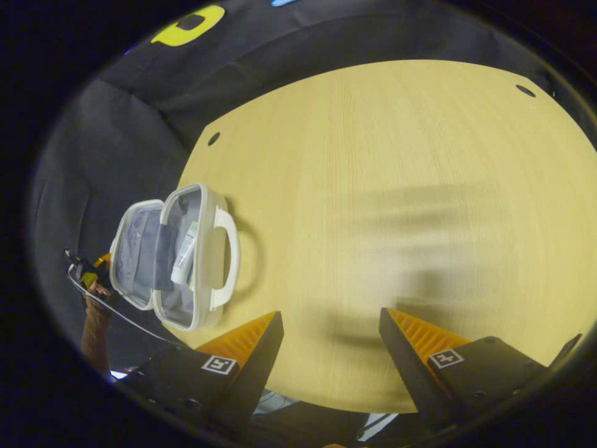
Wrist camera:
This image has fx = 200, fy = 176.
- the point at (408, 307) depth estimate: 15.9 centimetres
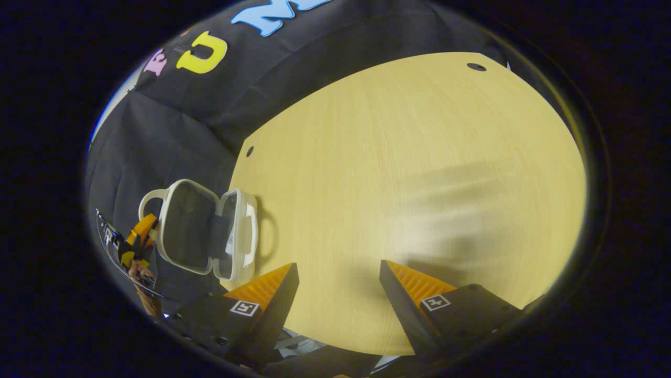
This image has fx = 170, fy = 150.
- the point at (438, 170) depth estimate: 19.1 centimetres
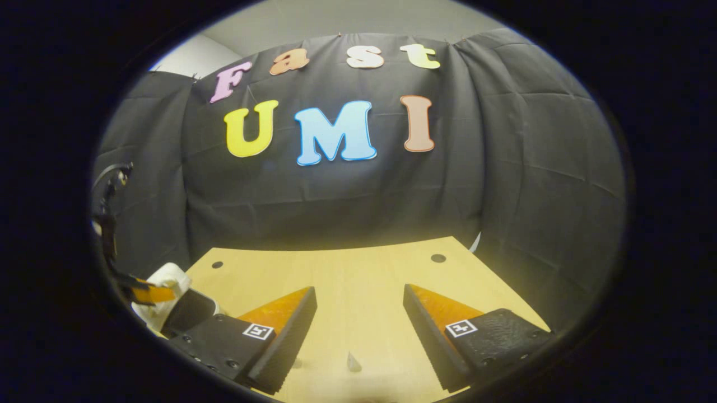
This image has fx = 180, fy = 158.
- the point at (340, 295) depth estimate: 39.0 centimetres
